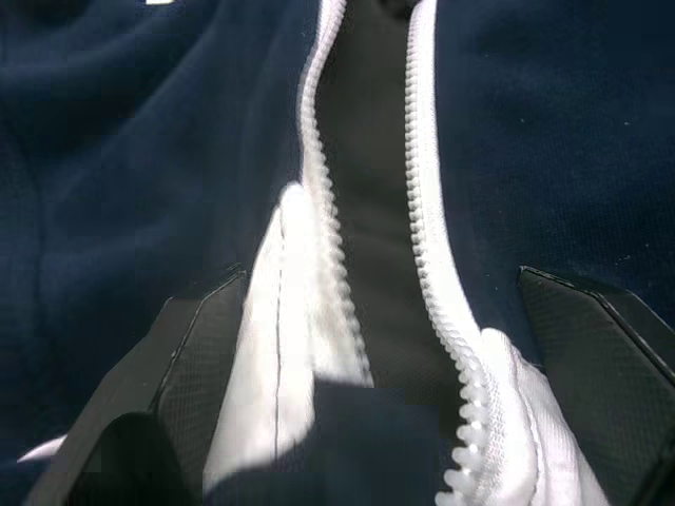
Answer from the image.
farther from viewpoint the surface at (36, 152) vs the surface at (158, 424) - the surface at (36, 152)
depth reading for the surface at (527, 446) - 7.5 centimeters
Distance (the surface at (214, 408), the surface at (527, 446)) - 5.8 centimeters
3D distance between the surface at (431, 147) and the surface at (36, 152) - 11.4 centimeters
the surface at (431, 147) camera range - 11.4 centimeters
the surface at (521, 136) camera range - 11.1 centimeters
